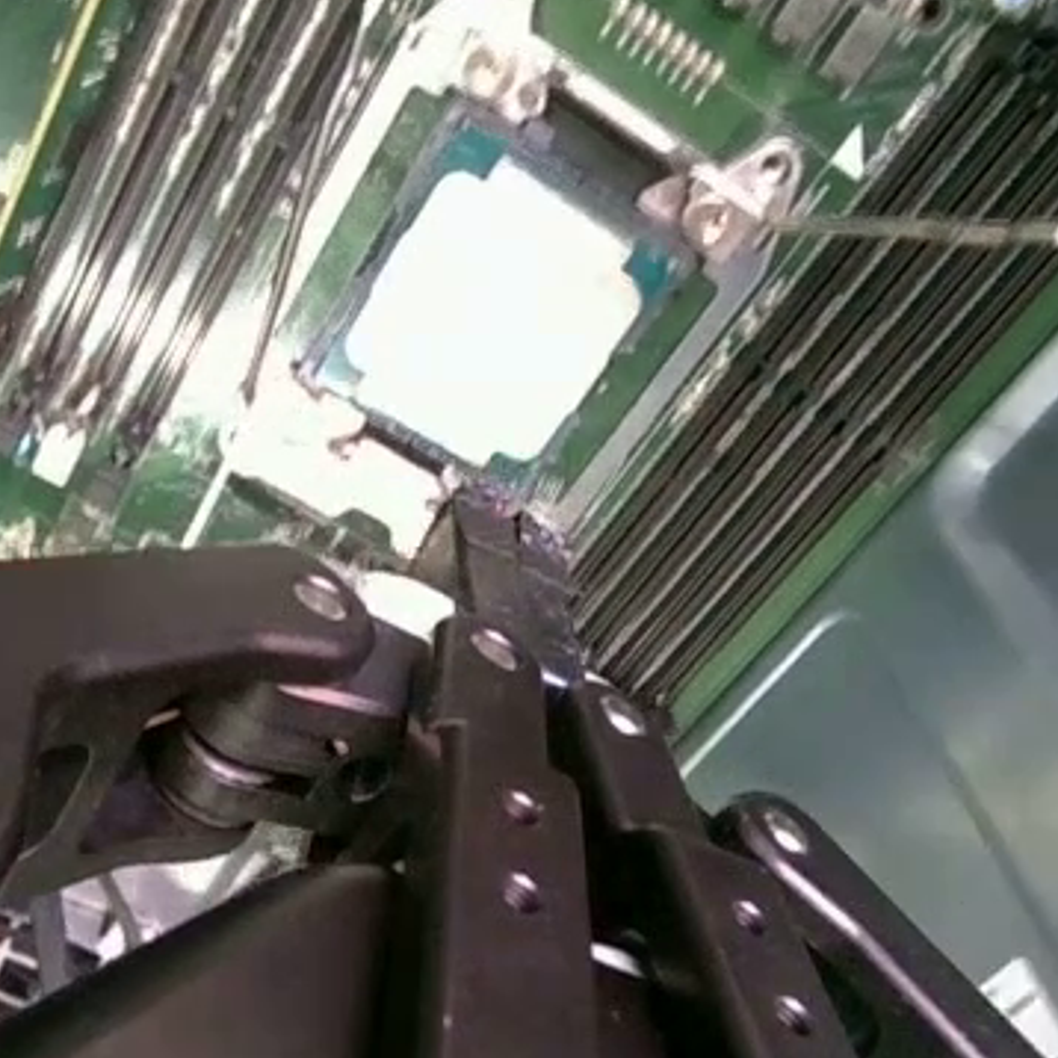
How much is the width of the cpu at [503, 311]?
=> 4.3 cm
